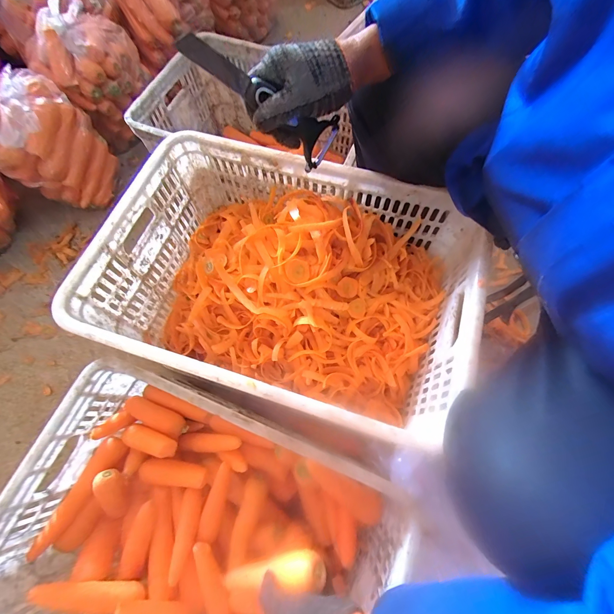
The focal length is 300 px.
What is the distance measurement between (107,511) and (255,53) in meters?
1.077

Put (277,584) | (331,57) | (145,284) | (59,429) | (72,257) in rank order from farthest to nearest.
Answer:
(72,257)
(145,284)
(59,429)
(277,584)
(331,57)

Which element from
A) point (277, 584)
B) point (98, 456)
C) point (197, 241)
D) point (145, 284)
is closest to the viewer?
point (277, 584)

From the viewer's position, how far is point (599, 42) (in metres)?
0.178

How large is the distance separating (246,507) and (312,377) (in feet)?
0.803

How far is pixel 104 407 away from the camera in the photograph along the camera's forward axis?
51.8 centimetres

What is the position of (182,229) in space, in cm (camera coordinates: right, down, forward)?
(-28.3, -17.6, 68.5)

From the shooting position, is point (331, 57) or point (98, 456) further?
point (98, 456)

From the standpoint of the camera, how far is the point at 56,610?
424mm

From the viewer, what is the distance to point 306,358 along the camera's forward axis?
0.594 meters

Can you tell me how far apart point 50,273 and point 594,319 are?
3.823 ft

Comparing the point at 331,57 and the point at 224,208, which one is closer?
the point at 331,57

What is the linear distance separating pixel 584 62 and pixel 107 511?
0.812m

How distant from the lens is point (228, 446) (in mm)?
505

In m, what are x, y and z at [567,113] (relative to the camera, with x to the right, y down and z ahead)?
(0.170, -0.126, 0.197)

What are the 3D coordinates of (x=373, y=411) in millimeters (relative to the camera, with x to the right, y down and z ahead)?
(135, 210, 610)

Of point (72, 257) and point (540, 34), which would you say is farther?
point (72, 257)

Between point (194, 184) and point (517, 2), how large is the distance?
1.966ft

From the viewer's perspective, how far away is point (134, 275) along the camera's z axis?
1.920ft

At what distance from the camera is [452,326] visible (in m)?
0.492

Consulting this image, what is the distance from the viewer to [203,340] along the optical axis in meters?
0.668

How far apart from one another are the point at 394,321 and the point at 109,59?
3.445 feet

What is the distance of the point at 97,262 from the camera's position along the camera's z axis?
19.75 inches
